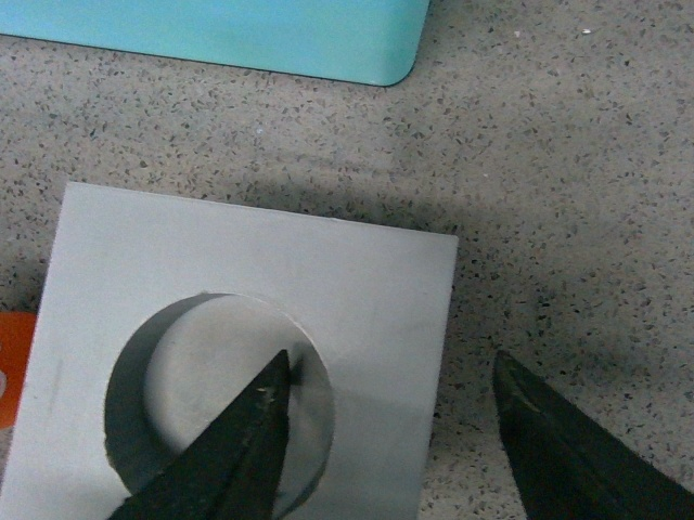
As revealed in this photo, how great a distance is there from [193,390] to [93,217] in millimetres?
47

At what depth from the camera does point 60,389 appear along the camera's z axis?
0.315 feet

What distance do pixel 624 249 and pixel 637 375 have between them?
0.155 ft

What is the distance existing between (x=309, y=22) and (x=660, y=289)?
0.519ft

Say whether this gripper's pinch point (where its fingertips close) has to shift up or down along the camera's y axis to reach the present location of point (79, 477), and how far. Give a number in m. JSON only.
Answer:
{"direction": "down", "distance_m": 0.024}

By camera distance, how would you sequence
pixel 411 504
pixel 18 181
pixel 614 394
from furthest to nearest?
pixel 18 181
pixel 614 394
pixel 411 504

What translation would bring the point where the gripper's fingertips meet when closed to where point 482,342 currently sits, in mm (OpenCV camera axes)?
(43, 7, 64)

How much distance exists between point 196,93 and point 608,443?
7.35 inches

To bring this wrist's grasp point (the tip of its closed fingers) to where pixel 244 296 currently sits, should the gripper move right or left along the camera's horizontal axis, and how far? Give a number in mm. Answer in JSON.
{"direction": "left", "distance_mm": 31}

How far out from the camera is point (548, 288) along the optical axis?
6.49 inches

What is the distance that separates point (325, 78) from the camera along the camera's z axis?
175 millimetres

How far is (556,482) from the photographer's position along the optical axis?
74mm

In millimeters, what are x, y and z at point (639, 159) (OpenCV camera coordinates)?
(114, -41, 167)

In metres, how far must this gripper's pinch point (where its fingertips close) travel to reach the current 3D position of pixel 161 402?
0.05

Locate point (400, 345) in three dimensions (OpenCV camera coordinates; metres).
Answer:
(0.011, 0.017, 0.092)

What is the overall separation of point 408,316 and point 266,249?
0.03 metres

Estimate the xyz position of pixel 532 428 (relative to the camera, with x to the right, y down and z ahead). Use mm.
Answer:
(35, 31, 81)

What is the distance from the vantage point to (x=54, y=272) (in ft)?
0.33

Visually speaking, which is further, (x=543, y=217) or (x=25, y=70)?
(x=25, y=70)

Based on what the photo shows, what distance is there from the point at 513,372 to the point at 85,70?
0.21 m

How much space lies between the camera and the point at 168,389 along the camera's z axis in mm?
103

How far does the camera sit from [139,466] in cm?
9.6

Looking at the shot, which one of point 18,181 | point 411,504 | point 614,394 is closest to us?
point 411,504

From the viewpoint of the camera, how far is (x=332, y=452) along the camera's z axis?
92 mm

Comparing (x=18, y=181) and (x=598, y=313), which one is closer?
(x=598, y=313)

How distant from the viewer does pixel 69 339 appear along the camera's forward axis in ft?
0.32

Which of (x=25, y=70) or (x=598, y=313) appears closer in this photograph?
(x=598, y=313)
